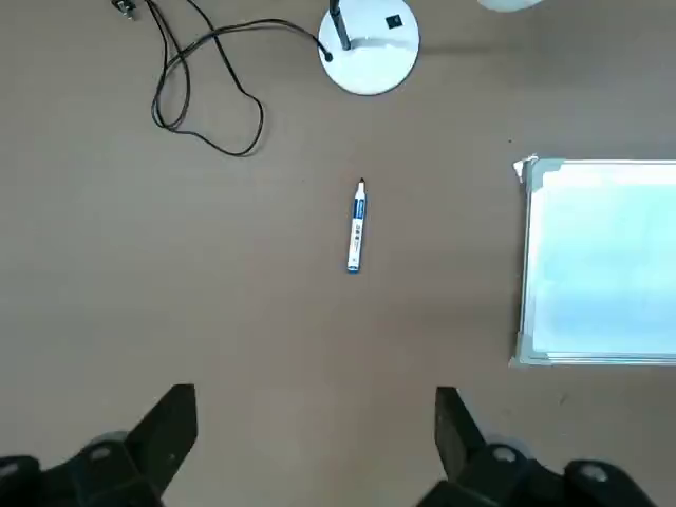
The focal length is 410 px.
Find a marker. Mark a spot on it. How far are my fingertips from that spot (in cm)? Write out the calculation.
Where the fingertips would meet: at (318, 392), depth ≈ 15.6 cm
Marker: at (360, 198), depth ≈ 58.7 cm
Forward = object depth - fingertip depth = 58.7 - 15.6 = 43.1 cm
Right of the fingertips ≈ 3.8 cm
Down from the fingertips ≈ -13.8 cm
Distance = √(forward² + right² + down²) = √(43.1² + 3.8² + (-13.8)²) = 45.4 cm
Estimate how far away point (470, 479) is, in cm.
8.6
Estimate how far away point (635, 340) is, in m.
0.591
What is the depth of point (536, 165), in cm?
56.7
